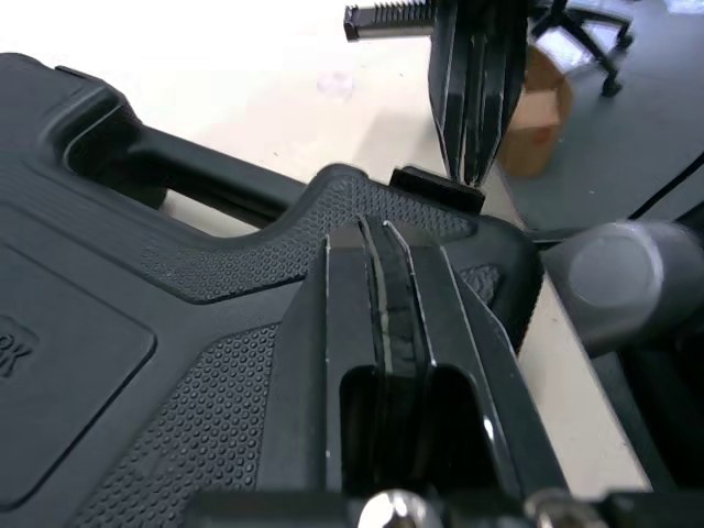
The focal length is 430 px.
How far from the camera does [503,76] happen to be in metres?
0.16

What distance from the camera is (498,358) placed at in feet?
0.20

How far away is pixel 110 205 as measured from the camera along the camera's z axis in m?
0.13

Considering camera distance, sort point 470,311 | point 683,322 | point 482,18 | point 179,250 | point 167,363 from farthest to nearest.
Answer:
point 683,322
point 482,18
point 179,250
point 167,363
point 470,311

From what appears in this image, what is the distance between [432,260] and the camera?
72 millimetres

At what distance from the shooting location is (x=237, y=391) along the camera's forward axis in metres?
0.09

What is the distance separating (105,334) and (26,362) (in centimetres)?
1.8

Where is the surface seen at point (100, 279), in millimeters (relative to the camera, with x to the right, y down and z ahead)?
(-67, 4, 113)

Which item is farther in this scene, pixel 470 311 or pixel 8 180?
pixel 8 180

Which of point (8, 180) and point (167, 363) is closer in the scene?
point (167, 363)

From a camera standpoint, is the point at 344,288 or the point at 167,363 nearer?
the point at 344,288

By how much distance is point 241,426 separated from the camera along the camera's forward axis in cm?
8.0

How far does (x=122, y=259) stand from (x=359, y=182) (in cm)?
7.1

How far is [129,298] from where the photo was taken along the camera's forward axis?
109 mm

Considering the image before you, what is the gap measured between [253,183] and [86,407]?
97mm

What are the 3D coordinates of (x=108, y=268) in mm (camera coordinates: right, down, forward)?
(-66, 2, 115)

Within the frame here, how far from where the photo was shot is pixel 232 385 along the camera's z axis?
87 millimetres

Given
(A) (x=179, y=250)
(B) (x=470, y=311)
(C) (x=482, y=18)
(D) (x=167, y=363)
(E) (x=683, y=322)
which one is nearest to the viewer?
(B) (x=470, y=311)

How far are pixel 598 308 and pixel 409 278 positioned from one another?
269 millimetres

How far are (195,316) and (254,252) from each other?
0.91 inches

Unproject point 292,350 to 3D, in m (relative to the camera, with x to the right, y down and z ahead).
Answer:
(-0.009, 0.012, 0.061)

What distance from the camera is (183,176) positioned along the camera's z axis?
6.96 inches
